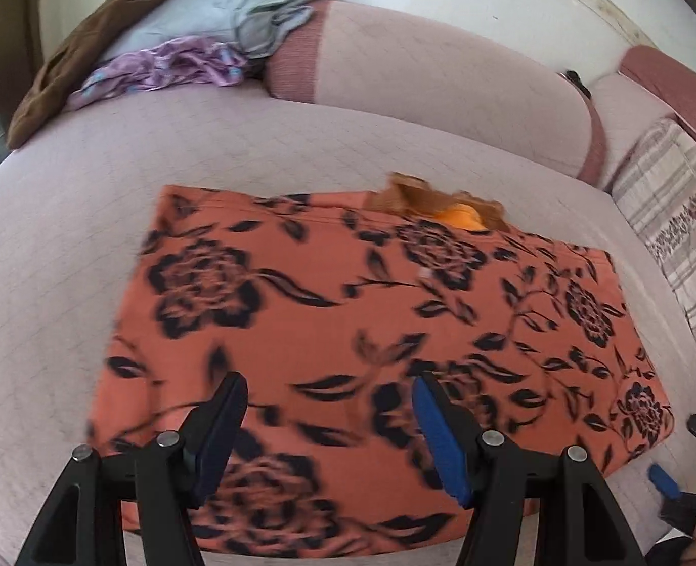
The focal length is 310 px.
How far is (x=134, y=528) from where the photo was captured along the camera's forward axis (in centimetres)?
8.5

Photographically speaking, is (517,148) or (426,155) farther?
(517,148)

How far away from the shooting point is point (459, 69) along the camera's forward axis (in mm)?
534

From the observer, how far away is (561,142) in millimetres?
623

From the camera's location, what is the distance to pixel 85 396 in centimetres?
14.6

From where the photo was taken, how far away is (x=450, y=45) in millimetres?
499

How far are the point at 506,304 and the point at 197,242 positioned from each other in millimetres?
248

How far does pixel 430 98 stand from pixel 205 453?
27.96 inches

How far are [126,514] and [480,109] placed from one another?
82.2 centimetres

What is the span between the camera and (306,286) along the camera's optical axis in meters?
0.204

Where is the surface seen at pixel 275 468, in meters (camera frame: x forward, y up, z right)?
(0.131, -0.090, -0.034)

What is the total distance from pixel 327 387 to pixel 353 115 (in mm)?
516

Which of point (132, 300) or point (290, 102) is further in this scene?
point (290, 102)

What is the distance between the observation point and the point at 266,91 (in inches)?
21.71

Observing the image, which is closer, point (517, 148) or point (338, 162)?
point (338, 162)

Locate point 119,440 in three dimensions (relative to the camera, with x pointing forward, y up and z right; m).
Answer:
(0.110, -0.078, -0.113)

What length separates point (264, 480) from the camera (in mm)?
125

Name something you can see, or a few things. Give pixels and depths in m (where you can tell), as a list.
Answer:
- folded orange floral garment [354,344]: 0.187 m
- sofa [26,278]
